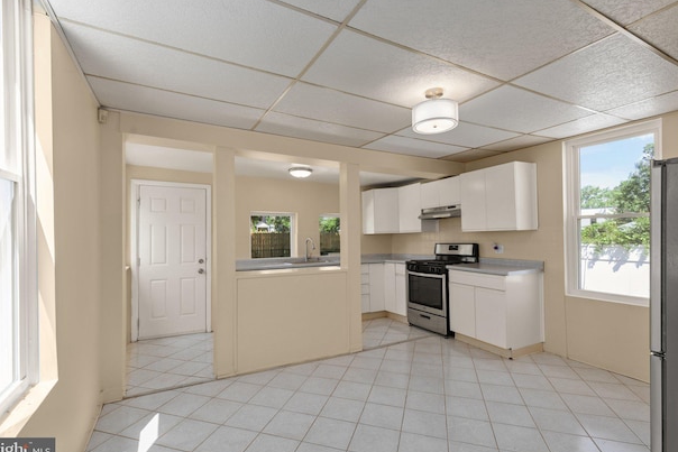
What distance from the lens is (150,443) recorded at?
211 cm

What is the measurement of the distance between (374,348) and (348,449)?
1929mm

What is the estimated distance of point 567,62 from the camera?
1.95 m

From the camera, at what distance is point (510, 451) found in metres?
2.02

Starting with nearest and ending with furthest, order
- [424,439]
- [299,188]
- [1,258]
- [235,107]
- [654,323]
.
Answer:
[1,258] → [654,323] → [424,439] → [235,107] → [299,188]

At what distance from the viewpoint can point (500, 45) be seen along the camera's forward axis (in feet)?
5.83

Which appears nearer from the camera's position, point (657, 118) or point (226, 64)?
point (226, 64)

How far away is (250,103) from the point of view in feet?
8.39

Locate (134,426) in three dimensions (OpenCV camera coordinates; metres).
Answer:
(-1.42, 1.39, 2.30)

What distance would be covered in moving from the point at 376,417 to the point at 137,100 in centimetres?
292

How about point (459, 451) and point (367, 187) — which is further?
point (367, 187)

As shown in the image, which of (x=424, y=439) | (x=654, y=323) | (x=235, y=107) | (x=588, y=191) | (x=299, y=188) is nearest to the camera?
(x=654, y=323)

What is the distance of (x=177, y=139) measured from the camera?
2907mm

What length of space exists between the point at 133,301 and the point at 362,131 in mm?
3612

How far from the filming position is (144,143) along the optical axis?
9.54 ft

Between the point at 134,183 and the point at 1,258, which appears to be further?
the point at 134,183

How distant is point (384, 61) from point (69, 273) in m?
2.10

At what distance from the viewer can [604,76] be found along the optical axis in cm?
214

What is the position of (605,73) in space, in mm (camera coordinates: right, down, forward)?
(1672, -958, 2093)

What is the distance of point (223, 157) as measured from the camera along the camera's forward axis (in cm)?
312

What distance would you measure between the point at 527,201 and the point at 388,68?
2.62 metres

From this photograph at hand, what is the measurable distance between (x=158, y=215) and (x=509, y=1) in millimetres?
4482

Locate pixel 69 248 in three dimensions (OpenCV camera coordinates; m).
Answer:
(-1.45, 0.12, 1.77)
